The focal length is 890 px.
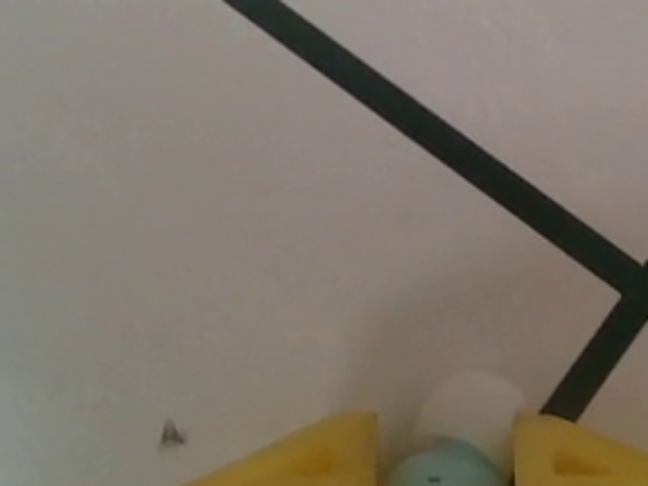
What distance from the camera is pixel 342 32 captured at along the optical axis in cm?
10.0

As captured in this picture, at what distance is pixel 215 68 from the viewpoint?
0.10 metres

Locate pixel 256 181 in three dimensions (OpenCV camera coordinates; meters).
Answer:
(-0.007, -0.007, 0.101)

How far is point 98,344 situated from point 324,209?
29mm

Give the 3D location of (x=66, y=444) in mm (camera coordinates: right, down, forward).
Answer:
(-28, 21, 104)

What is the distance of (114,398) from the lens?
0.338ft

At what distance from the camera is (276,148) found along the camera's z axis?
0.332 feet

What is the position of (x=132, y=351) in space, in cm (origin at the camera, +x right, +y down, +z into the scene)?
(-2.1, 1.2, 10.3)

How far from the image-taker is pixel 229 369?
102 mm

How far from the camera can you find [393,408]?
0.10m

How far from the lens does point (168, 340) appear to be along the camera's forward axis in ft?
0.34

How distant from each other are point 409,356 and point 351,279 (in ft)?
0.04

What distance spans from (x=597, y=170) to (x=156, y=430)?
0.06 metres

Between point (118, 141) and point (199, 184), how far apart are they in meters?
0.01

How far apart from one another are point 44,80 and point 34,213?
0.050 feet

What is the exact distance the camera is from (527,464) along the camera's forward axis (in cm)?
8.0

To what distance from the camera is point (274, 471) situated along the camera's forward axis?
3.22 inches
